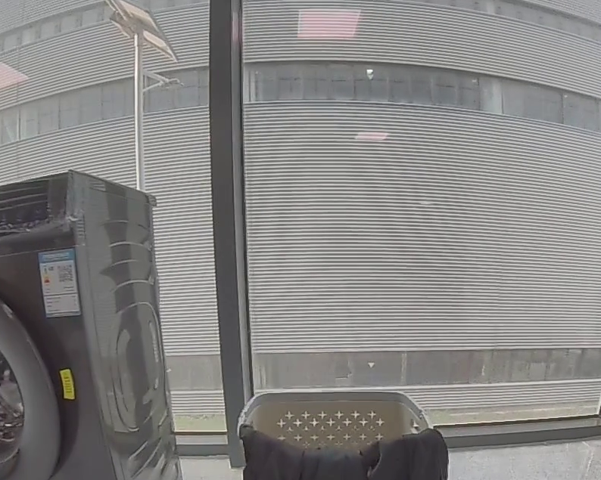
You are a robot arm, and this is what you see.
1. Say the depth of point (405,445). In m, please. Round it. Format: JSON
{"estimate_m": 0.61}
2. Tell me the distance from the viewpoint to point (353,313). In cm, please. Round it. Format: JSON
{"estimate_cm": 126}
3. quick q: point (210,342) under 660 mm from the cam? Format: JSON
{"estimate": false}
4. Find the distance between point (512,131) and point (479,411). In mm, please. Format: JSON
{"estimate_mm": 992}
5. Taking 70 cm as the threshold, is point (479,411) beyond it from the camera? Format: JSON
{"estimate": true}
